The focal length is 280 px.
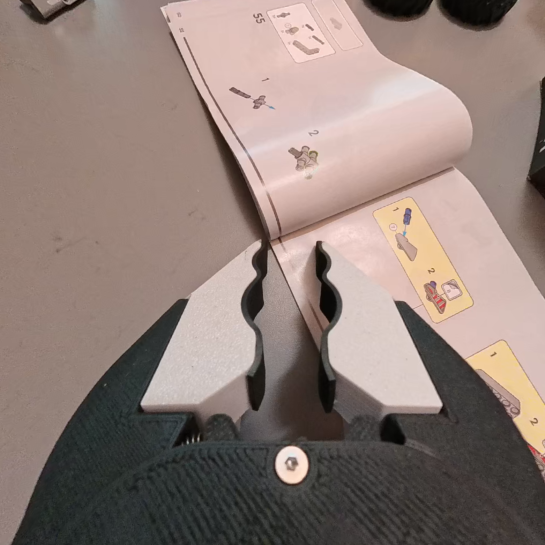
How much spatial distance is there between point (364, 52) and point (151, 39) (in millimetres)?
147

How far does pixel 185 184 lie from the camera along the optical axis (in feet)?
0.55

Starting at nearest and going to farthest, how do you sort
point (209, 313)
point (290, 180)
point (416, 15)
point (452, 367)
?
point (452, 367) < point (209, 313) < point (290, 180) < point (416, 15)

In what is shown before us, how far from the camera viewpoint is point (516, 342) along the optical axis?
0.14 metres

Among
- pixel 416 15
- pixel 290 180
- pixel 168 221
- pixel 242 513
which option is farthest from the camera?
pixel 416 15

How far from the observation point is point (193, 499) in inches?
1.85

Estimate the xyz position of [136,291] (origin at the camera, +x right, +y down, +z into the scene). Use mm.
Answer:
(-69, 9, 150)

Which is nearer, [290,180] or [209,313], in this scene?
[209,313]

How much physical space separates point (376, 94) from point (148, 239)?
0.509ft

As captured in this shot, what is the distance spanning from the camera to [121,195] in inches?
6.48

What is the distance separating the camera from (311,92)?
0.570 feet

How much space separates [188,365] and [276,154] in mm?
110

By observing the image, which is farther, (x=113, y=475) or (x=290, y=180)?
(x=290, y=180)

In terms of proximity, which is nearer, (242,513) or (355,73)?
(242,513)

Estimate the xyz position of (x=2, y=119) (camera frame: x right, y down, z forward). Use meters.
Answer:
(-0.159, -0.091, 0.177)

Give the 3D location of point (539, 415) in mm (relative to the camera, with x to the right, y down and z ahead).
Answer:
(133, 71, 131)

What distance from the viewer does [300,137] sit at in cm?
14.5

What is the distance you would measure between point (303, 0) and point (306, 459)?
284mm

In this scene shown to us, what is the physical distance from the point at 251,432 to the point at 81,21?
0.28 m

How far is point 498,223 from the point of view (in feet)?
0.52

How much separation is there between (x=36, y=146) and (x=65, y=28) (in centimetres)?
9.4

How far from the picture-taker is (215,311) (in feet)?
0.30

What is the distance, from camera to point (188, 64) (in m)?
0.19
